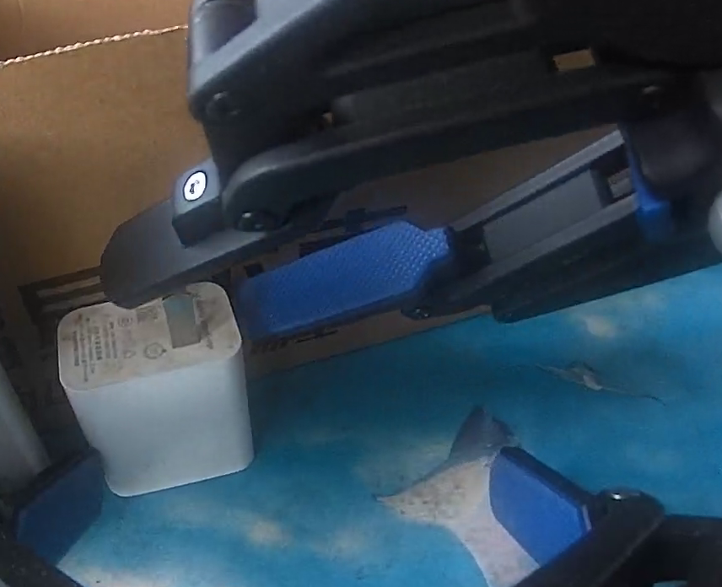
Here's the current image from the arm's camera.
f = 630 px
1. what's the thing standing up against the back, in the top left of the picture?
it's brown cardboard, which looks like part of a box.
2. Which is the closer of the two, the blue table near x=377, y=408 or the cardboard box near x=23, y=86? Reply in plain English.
The cardboard box.
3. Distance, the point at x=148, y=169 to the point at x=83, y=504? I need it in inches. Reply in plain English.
About 3.0 inches apart.
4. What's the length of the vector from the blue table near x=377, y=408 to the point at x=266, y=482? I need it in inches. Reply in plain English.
I get 1.8 inches.
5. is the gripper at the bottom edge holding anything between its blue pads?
no, nothing's gripped between them
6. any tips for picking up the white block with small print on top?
grip it gently by its smooth flat sides, and keep clear of the black arm right above it.
